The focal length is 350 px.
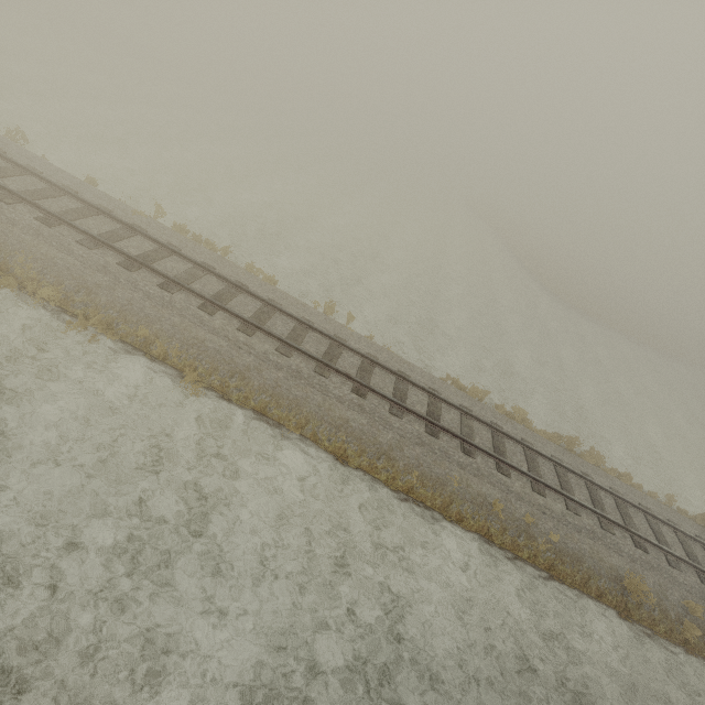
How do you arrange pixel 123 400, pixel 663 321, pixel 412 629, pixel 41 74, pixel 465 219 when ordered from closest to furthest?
pixel 412 629 → pixel 123 400 → pixel 41 74 → pixel 465 219 → pixel 663 321

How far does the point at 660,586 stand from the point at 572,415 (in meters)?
9.21

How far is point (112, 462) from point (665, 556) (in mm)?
17907

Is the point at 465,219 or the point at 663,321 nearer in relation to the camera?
the point at 465,219

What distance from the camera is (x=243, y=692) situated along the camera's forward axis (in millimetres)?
6195

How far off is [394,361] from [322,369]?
12.6 feet

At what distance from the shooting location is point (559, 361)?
2486 cm

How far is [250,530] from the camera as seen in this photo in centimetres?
817

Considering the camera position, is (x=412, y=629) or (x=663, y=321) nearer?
(x=412, y=629)

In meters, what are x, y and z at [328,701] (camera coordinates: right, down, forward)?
(-0.44, 6.51, 6.59)

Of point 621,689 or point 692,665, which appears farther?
point 692,665

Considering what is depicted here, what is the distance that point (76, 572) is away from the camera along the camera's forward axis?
6398mm

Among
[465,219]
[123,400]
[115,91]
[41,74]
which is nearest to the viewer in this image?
[123,400]

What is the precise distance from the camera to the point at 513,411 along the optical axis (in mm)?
15625

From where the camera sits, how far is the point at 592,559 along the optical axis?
1126 cm

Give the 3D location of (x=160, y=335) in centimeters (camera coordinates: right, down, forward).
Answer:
(-560, -50, 1027)

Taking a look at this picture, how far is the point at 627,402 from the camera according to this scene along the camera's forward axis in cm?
2508

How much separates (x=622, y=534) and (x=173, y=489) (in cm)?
1476

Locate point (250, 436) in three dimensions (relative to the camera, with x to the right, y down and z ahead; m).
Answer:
(-2.88, 2.38, 9.95)

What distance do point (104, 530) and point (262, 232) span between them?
53.0 ft
